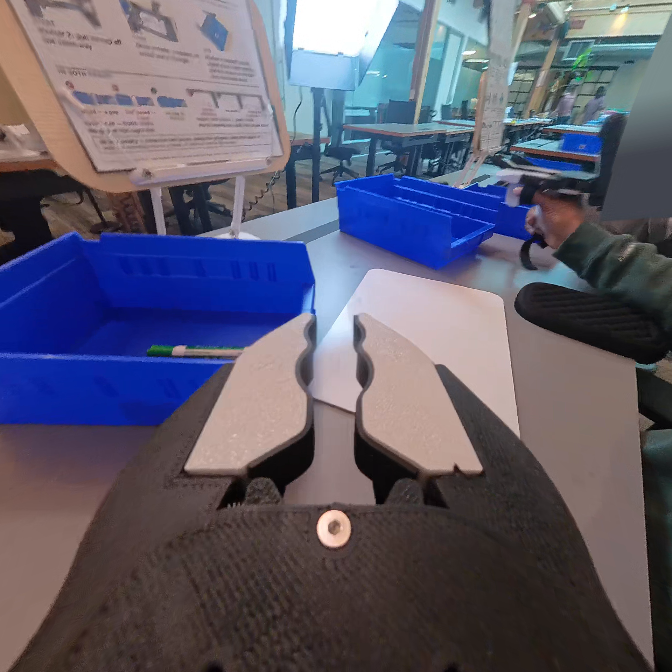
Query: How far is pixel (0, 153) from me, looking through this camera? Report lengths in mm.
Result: About 1102 mm
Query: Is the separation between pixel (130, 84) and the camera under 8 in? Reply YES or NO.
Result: NO
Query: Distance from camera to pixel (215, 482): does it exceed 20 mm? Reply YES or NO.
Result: YES
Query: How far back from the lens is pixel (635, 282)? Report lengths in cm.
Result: About 41.1 cm
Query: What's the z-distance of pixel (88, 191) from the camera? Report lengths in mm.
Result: About 2168 mm
